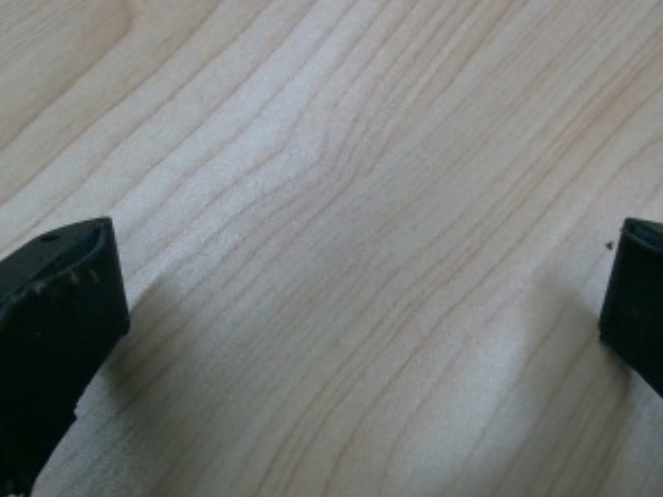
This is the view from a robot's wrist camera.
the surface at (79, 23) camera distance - 0.12 m
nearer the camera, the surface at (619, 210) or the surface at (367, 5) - the surface at (619, 210)
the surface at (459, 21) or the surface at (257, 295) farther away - the surface at (459, 21)
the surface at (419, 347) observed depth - 0.09 m
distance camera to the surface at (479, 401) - 0.09 m
